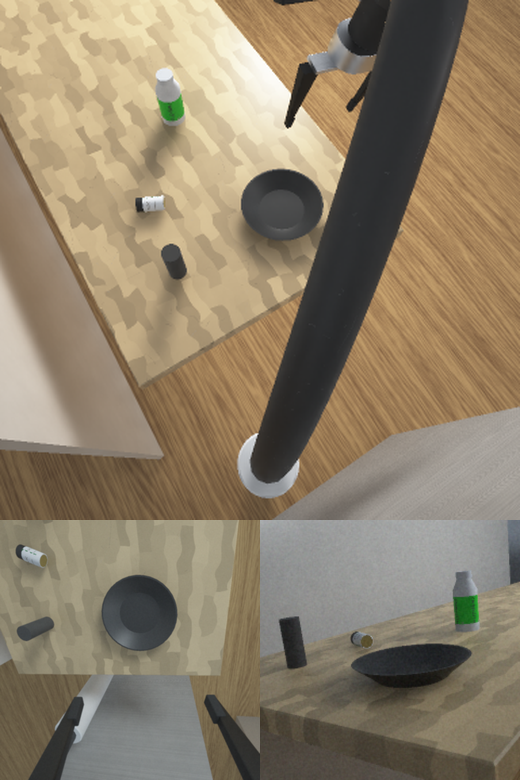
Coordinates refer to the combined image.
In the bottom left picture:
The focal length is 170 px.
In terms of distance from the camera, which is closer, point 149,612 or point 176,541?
point 176,541

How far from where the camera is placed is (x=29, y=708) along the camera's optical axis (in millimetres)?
2011

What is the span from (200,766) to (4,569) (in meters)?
0.765

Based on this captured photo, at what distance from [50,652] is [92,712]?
274mm

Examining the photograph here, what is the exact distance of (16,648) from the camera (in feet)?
1.505

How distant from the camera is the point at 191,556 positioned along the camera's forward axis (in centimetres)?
30.3

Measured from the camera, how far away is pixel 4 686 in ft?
6.330

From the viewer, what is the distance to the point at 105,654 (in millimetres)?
416

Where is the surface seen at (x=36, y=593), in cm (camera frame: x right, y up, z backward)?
(-20.7, 12.6, -38.4)

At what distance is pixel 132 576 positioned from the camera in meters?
0.311

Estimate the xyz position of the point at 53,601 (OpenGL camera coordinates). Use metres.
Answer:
(-0.170, 0.108, -0.385)

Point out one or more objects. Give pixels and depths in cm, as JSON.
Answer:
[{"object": "cylinder", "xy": [35, 628], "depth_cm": 34.9}, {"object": "battery", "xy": [31, 555], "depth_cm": 32.7}, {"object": "plate", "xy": [139, 612], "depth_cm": 35.6}]

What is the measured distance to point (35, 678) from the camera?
1.795 metres

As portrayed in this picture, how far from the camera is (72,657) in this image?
437 millimetres

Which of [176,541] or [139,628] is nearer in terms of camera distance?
[176,541]

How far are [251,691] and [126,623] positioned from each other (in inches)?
58.86

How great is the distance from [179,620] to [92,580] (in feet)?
0.634
